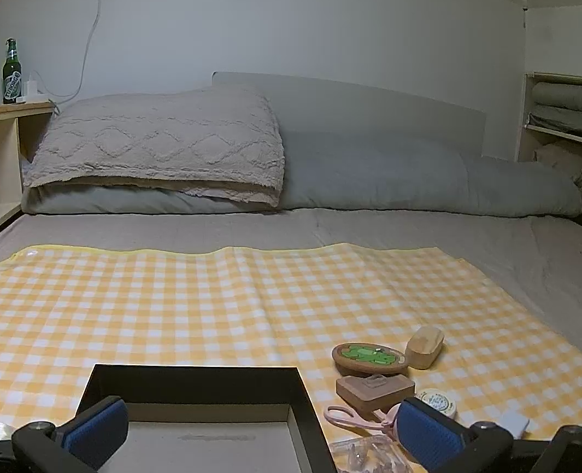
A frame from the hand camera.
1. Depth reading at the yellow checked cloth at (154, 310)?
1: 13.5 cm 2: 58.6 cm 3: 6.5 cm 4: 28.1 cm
2
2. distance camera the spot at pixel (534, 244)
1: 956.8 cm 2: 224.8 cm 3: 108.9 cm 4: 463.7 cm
3
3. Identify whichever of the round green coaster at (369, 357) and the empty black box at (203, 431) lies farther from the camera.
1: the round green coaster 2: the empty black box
1
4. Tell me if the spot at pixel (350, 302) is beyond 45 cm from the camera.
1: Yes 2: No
1
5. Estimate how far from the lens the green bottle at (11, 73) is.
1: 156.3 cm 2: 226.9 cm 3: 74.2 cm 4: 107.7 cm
4
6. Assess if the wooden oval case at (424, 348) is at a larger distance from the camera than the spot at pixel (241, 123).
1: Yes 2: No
2
